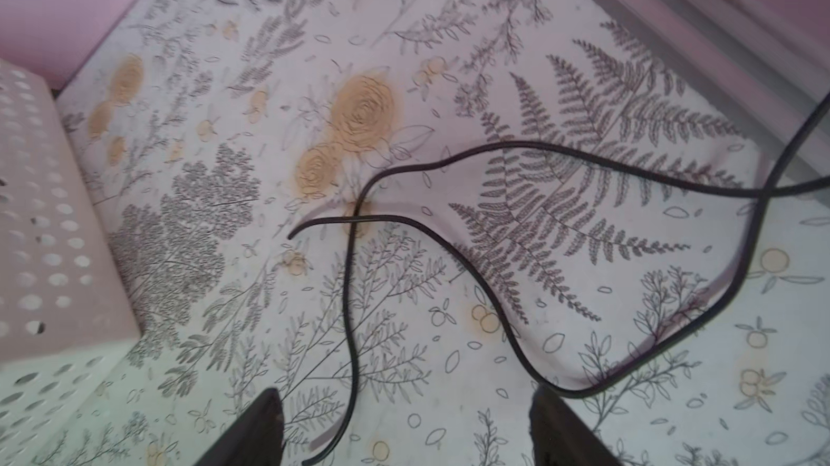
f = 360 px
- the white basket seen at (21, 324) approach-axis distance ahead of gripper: 0.075m
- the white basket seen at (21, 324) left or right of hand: left
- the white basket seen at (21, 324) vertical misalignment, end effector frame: 0.042m down
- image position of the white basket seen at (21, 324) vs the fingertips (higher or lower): higher
